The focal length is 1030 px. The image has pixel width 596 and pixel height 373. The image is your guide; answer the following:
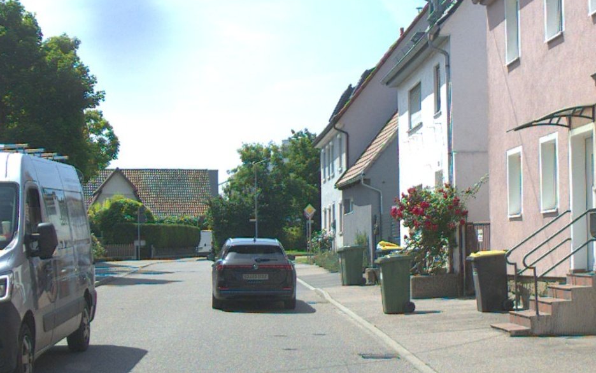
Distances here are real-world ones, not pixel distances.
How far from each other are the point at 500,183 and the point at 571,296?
5175 millimetres

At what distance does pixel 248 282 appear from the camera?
20723 millimetres

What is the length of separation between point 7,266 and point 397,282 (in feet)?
33.3

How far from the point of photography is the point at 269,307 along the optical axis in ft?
73.6

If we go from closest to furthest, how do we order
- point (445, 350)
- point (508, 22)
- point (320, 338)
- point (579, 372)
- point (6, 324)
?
point (6, 324), point (579, 372), point (445, 350), point (320, 338), point (508, 22)

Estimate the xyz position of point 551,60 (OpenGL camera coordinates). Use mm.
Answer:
(4109, 1944, -16690)

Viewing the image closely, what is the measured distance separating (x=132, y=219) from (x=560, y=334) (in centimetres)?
5928

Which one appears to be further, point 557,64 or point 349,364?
point 557,64

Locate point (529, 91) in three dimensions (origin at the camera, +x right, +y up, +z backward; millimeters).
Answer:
(4013, 1559, -17842)

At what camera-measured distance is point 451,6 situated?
919 inches

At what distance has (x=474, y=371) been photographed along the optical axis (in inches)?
448

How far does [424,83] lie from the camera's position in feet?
87.3

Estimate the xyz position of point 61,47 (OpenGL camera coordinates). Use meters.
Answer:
(-9.05, 5.05, -39.74)

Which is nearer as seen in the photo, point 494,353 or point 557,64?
point 494,353

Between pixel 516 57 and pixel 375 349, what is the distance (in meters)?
7.26

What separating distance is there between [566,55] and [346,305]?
8.08m

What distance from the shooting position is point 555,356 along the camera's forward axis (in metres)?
12.4

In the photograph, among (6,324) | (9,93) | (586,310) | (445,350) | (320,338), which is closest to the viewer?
(6,324)

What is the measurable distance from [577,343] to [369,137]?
30.4m

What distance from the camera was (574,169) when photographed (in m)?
15.7

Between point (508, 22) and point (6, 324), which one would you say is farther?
point (508, 22)

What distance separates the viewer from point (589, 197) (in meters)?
15.7

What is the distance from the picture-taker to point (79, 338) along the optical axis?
14.1 m
